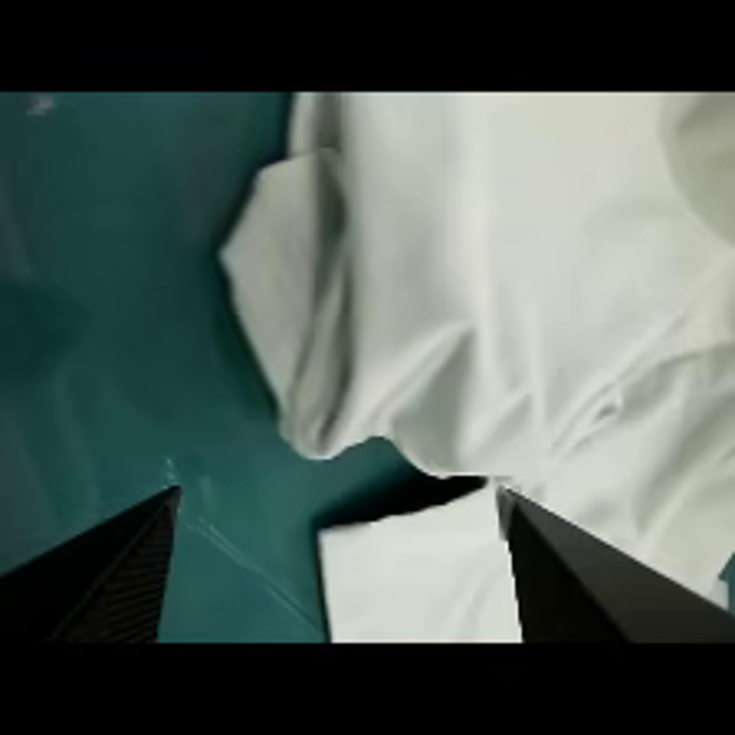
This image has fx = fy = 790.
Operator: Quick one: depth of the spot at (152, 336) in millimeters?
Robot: 264 millimetres
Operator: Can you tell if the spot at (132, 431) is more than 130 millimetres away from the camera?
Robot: yes
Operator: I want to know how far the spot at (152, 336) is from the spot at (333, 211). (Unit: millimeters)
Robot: 76 millimetres
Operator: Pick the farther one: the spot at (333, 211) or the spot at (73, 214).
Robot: the spot at (333, 211)
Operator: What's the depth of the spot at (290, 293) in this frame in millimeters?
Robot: 279 millimetres
